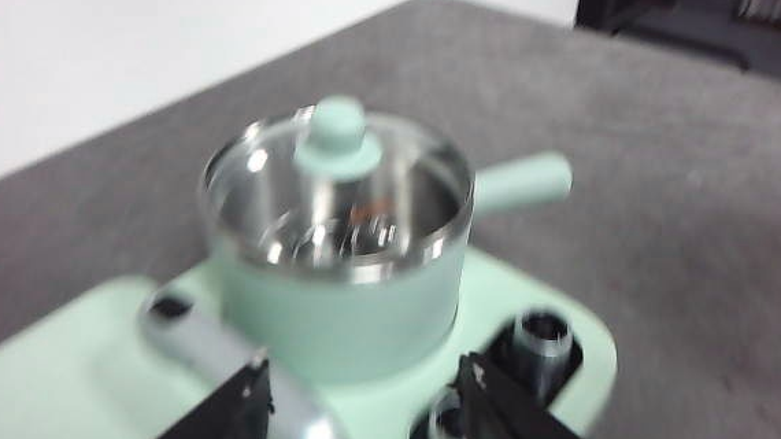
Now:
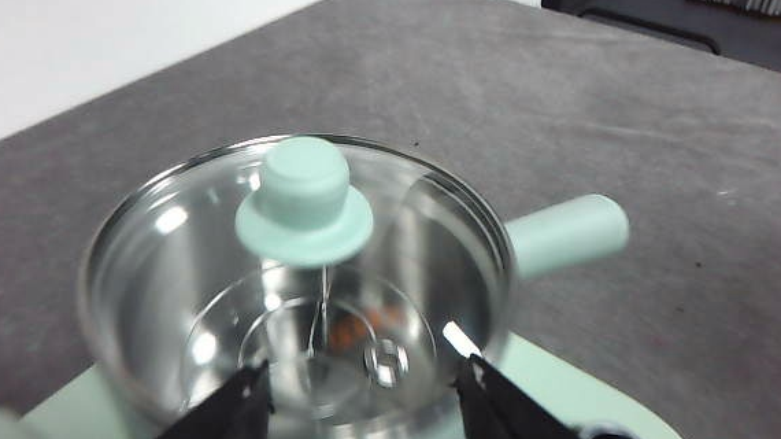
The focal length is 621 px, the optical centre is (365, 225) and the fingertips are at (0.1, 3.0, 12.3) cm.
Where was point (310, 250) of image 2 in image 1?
[341, 168]
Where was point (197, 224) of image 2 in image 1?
[270, 166]
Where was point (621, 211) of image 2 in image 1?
[567, 168]
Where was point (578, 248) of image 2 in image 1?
[531, 191]
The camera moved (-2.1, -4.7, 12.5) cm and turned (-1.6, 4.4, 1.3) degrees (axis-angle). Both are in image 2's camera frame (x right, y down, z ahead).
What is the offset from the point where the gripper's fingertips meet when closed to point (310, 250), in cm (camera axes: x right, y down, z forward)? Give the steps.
Same point in image 1: (341, 168)
Lens distortion: small
Without the rotation = (341, 168) rotated by (1.6, -4.4, -1.3) degrees = (291, 151)
Parallax in y = 151 - 250 = -99 px
Pixels from centre = 151 - 225 = -74 px
Depth = (focal length * move down - pixels from centre * move ahead) / parallax = (621 * (-4.7) - (-74) * 12.5) / (-99) = (-2918.7 - (-925)) / (-99) = -1993.7 / (-99) = 20.1 cm
Right of the camera = (x - centre x) * depth / focal length = (310 - 365) * 20.1 / 621 = -1.8 cm
Down from the camera = (y - centre y) * depth / focal length = (250 - 225) * 20.1 / 621 = 0.8 cm
From the fingertips = (right, down, depth) - fingertips = (-1.8, 0.8, 20.1) - (0.1, 3.0, 12.3) = (-1.9, -2.2, 7.8) cm
Would closing now pinch that exact spot? no
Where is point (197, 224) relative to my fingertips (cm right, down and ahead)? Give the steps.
Same point in image 1: (270, 166)
Lens distortion: small
Without the rotation = (270, 166) rotated by (1.6, -4.4, -1.3) degrees = (219, 150)
Parallax in y = 150 - 224 = -74 px
Pixels from centre = 150 - 225 = -75 px
Depth = (focal length * move down - pixels from centre * move ahead) / parallax = (621 * (-4.7) - (-75) * 12.5) / (-74) = (-2918.7 - (-937.5)) / (-74) = -1981.2 / (-74) = 26.8 cm
Right of the camera = (x - centre x) * depth / focal length = (197 - 365) * 26.8 / 621 = -7.3 cm
Down from the camera = (y - centre y) * depth / focal length = (224 - 225) * 26.8 / 621 = 0.0 cm
From the fingertips = (right, down, depth) - fingertips = (-7.3, 0.0, 26.8) - (0.1, 3.0, 12.3) = (-7.4, -3.0, 14.5) cm
Would closing now pinch that exact spot? no
